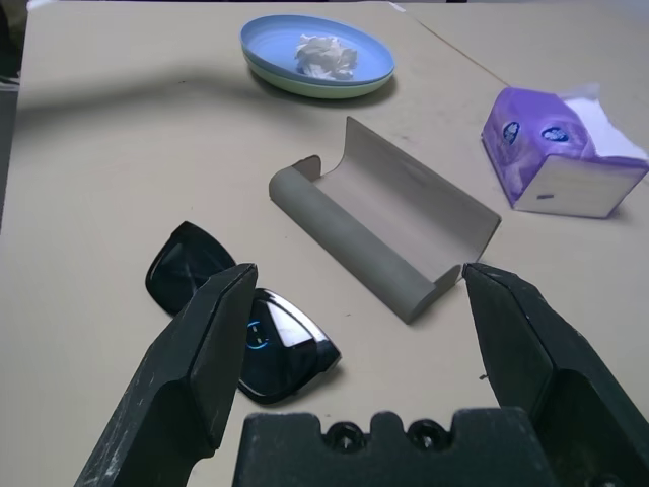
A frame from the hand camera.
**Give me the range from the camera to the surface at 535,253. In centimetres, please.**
32.2 centimetres

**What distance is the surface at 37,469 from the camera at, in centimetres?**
17.6 centimetres

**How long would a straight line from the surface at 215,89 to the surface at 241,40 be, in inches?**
2.7 inches

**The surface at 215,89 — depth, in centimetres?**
43.4 centimetres

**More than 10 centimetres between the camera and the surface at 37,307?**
yes

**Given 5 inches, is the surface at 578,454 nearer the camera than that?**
yes

